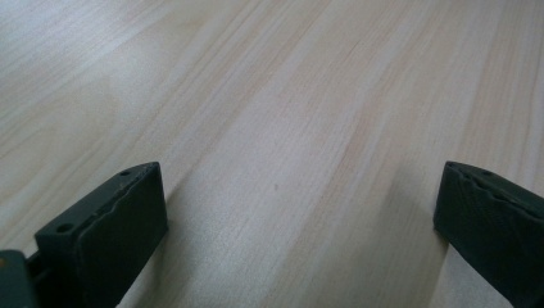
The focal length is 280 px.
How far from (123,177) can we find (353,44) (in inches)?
4.64

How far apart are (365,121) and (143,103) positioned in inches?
3.75

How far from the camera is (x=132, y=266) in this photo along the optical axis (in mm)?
70

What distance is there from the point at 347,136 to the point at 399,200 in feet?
0.10

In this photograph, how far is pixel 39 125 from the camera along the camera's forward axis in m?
0.12

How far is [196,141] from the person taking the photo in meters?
0.11

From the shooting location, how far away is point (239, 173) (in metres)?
0.11

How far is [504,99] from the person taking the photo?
122 millimetres

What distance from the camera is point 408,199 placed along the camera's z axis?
10.2cm

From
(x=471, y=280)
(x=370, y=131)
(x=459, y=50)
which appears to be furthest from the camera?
(x=459, y=50)

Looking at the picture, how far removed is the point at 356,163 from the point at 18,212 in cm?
12.4

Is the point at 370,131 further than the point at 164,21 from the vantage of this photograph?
No

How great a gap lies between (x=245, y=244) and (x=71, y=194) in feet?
0.22

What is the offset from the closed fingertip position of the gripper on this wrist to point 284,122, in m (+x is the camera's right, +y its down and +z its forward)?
(-0.005, -0.021, 0.003)

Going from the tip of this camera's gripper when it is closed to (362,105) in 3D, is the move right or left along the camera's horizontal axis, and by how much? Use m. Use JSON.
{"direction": "right", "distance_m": 0.029}

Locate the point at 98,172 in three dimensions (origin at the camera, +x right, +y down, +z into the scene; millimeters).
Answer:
(-67, 7, 106)

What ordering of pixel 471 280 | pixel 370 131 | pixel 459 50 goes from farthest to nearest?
pixel 459 50
pixel 370 131
pixel 471 280

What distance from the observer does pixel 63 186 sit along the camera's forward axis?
0.10 meters

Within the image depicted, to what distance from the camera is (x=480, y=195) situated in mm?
67

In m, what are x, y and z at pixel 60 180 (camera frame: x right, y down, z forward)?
(-0.080, 0.010, 0.104)

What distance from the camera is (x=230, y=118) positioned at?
117 millimetres

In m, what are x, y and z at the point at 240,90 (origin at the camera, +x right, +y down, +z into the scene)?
(-0.014, -0.028, 0.124)

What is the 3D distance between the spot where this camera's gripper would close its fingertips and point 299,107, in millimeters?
28

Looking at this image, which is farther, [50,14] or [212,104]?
[50,14]

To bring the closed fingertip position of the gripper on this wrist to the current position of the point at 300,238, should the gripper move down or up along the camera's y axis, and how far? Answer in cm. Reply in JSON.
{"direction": "down", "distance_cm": 2.1}

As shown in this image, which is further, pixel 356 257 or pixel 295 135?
pixel 295 135
